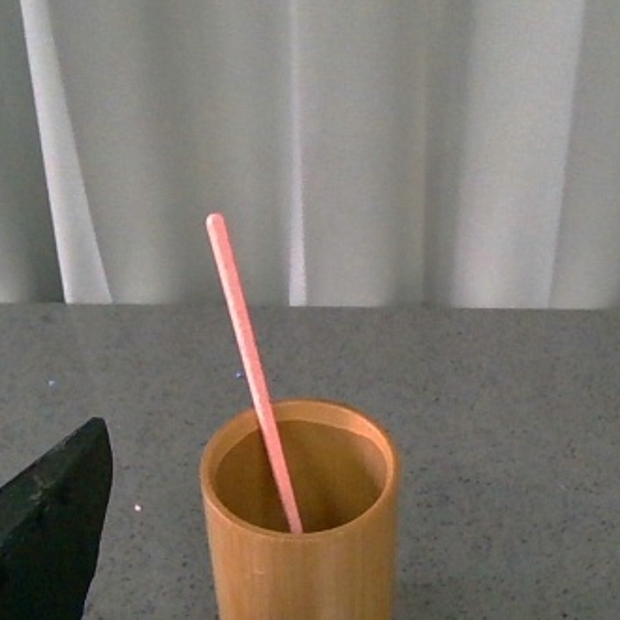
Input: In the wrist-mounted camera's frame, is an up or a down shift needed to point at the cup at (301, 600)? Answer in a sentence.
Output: I'd say down.
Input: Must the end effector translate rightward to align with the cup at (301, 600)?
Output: Nope.
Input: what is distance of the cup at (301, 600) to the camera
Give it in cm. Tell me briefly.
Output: Estimated at 29.2 centimeters.
